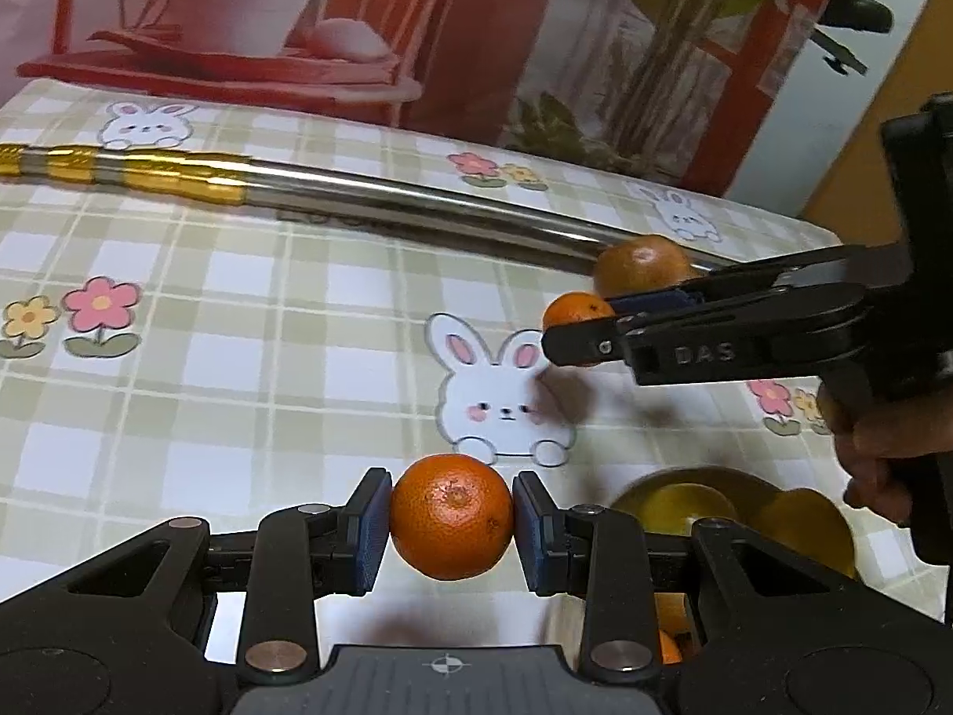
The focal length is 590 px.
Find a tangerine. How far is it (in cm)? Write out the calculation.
Location: (452, 526)
Endpoints: (452, 454), (452, 580)
Size in pixels = 580 - 454 = 126 px
Actual size ≈ 2.9 cm
Distance from the camera = focal length * actual size / size in pixels = 590 * 2.9 / 126 = 13.6 cm
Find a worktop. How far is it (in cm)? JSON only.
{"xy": [186, 363], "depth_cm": 23.4}
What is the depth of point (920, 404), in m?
0.139
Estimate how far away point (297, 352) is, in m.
0.258
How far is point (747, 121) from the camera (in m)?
0.692
